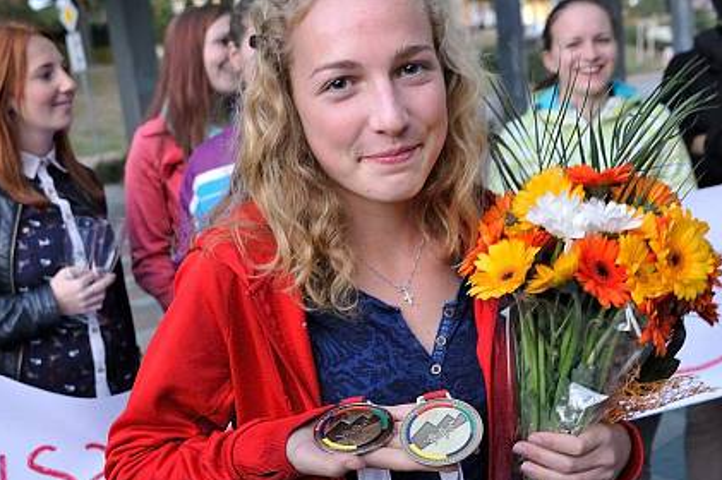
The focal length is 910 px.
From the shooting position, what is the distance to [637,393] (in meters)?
1.44

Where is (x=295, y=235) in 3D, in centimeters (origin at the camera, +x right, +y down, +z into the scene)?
(-10, -1, 146)

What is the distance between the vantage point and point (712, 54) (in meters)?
3.26

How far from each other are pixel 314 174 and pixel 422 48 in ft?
0.89

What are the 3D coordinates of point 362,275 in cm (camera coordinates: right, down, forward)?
(0, 6, 153)

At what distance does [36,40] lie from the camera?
274 centimetres

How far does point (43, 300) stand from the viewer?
2458 mm

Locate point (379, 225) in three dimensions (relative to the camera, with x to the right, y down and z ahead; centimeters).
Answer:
(3, -2, 159)

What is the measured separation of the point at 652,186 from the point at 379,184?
1.47ft

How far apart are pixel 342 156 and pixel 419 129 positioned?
12cm

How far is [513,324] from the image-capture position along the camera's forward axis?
1.42 metres

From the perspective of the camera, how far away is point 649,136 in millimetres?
1541

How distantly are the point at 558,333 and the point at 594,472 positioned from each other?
216 mm

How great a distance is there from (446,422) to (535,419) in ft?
0.62

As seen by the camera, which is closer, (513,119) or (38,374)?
(513,119)

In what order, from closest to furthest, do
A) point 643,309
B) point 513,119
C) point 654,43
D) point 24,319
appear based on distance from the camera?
1. point 643,309
2. point 513,119
3. point 24,319
4. point 654,43

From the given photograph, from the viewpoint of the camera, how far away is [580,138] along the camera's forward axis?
1485 mm

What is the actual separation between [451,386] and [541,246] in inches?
11.3

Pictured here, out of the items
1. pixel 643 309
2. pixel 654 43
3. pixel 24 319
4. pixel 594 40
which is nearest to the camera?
pixel 643 309

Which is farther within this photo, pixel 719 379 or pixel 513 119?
pixel 719 379

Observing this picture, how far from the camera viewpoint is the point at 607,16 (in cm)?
305

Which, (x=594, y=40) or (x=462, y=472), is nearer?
(x=462, y=472)

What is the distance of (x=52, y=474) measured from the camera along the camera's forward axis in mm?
2445
